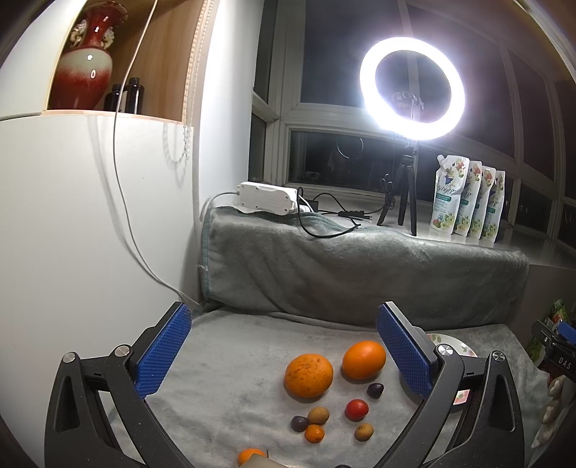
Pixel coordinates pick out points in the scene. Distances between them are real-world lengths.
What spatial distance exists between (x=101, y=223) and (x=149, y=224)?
9.9 centimetres

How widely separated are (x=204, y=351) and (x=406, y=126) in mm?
625

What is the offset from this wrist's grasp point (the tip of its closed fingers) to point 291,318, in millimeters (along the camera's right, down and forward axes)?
(18, 136, 324)

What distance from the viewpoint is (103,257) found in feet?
0.713

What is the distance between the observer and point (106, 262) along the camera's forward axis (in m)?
0.223

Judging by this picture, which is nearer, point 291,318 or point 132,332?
point 132,332

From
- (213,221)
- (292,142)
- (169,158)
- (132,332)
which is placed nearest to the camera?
(132,332)

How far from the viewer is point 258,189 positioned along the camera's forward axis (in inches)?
17.24

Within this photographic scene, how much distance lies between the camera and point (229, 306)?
0.466m

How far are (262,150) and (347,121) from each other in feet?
1.509

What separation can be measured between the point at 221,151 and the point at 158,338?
1.642ft

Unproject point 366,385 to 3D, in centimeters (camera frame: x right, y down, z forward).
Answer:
(13.6, 24.0, 28.6)

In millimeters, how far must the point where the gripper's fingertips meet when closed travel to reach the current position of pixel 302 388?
216

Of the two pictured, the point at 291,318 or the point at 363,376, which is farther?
the point at 291,318

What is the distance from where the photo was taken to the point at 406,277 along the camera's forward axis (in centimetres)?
37.0

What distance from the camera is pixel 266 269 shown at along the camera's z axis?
438mm

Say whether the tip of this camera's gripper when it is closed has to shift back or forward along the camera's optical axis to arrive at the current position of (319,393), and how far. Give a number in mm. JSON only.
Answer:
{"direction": "forward", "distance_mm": 126}

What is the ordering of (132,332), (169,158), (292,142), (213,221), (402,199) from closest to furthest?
1. (132,332)
2. (169,158)
3. (213,221)
4. (402,199)
5. (292,142)

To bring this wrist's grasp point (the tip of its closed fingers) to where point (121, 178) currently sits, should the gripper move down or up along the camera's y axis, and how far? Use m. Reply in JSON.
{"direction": "up", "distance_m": 0.118}

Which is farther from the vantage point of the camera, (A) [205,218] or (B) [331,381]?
(A) [205,218]

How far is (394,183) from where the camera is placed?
0.469 metres

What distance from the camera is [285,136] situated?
1061 millimetres

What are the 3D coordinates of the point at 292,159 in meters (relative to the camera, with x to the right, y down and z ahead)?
(0.046, -0.432, 1.147)

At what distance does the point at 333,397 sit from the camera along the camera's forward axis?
0.888 feet

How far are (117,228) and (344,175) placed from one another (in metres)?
1.099

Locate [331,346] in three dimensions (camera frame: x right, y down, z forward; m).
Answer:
(0.091, 0.204, 0.378)

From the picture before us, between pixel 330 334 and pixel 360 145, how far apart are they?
3.259 ft
